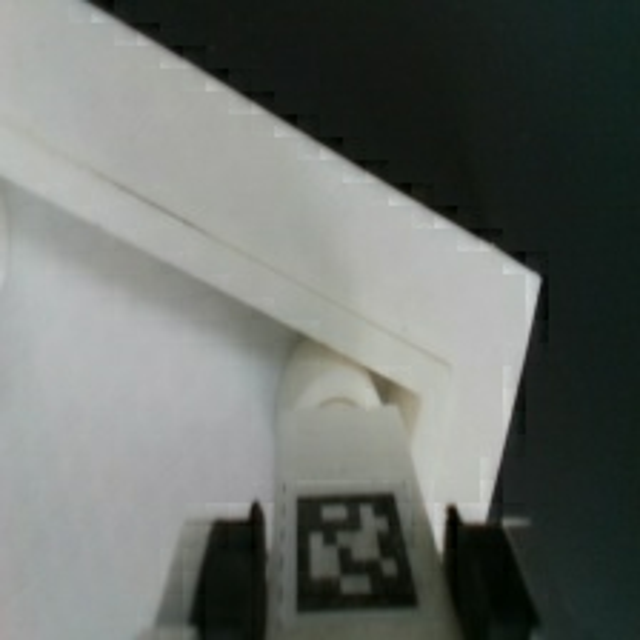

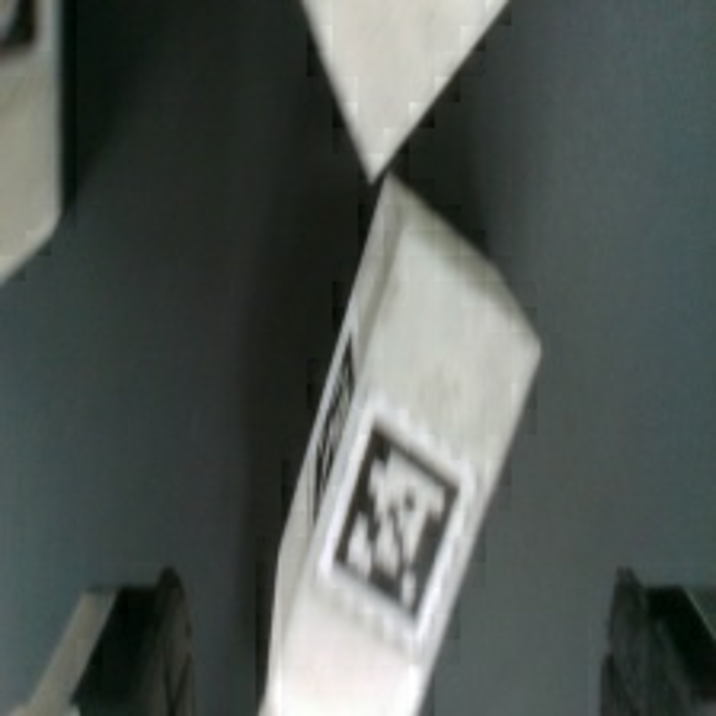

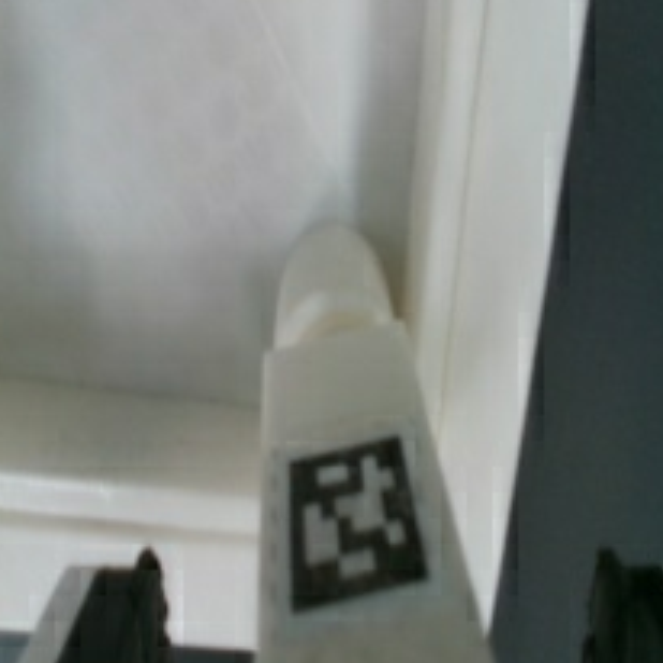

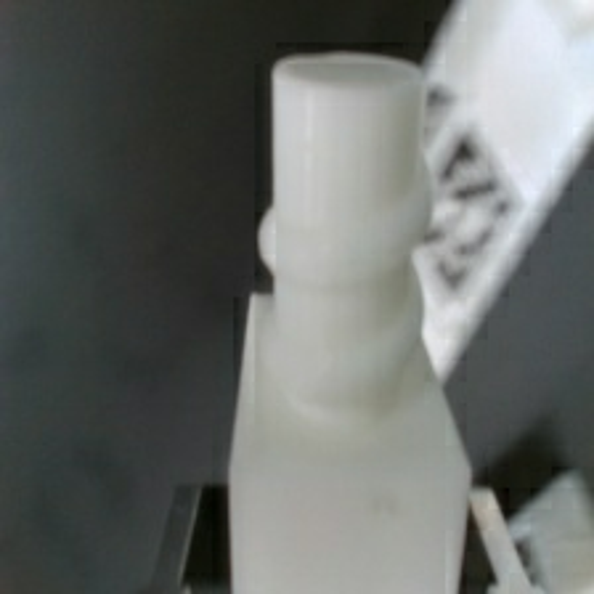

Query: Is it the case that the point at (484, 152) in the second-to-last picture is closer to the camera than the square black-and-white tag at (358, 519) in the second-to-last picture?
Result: No.
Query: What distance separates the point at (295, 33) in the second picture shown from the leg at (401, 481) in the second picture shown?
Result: 5.7 centimeters.
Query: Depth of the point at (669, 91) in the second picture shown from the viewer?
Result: 11.7 centimeters.
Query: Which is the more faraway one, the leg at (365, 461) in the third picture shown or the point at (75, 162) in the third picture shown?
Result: The point at (75, 162) in the third picture shown.
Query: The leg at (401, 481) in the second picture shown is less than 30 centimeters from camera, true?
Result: Yes.
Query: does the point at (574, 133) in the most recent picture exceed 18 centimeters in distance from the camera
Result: No.
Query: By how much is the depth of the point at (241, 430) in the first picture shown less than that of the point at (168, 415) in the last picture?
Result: 2.6 centimeters.
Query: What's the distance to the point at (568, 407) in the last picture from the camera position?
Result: 17.8 centimeters.
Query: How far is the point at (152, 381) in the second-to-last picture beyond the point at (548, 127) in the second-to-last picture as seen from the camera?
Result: 4.5 centimeters.
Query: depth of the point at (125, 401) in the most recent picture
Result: 17.3 centimeters.
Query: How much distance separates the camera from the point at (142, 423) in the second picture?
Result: 11.9 centimeters.
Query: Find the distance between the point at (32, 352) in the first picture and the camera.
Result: 13.7 centimeters.
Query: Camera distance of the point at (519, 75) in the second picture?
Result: 11.3 centimeters.
